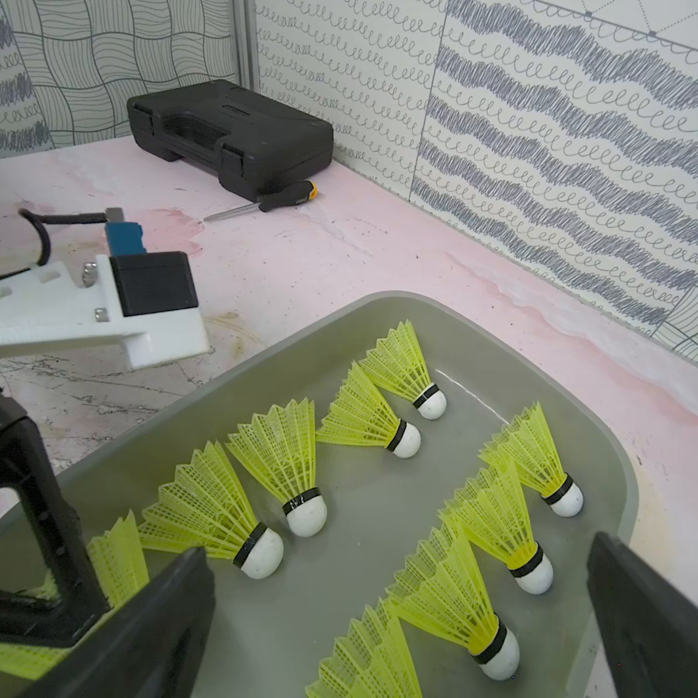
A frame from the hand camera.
the shuttlecocks seen at (280, 451) lateral displacement from the fingertips:
Left 0.079m.
the shuttlecocks seen at (280, 451) forward separation from the fingertips along the tool axis:
0.138m.
